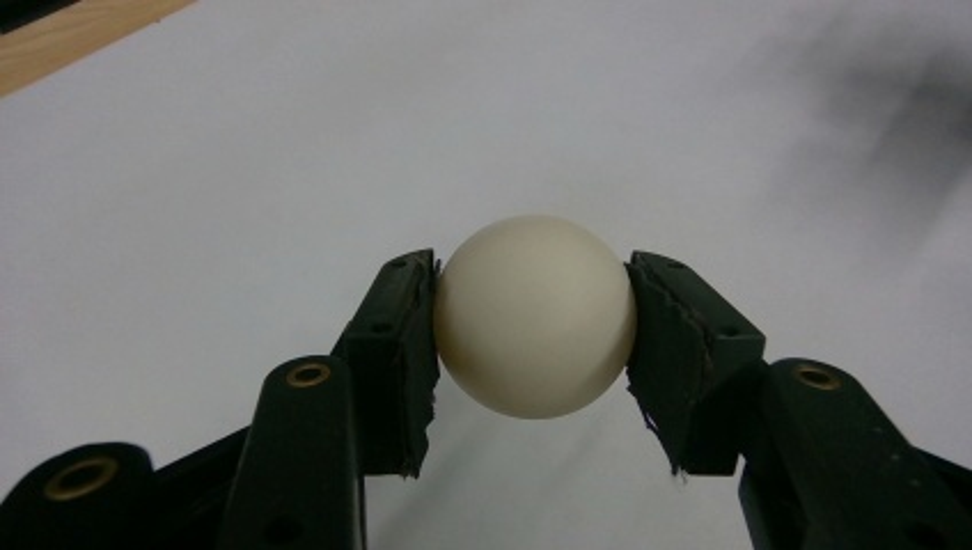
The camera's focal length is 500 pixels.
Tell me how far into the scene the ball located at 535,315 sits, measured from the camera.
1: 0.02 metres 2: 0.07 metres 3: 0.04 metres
2: 0.07 metres

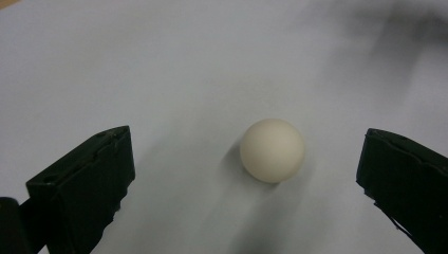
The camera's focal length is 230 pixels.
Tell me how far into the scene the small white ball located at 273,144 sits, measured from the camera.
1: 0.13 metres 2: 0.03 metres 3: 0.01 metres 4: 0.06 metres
1: 0.13 metres

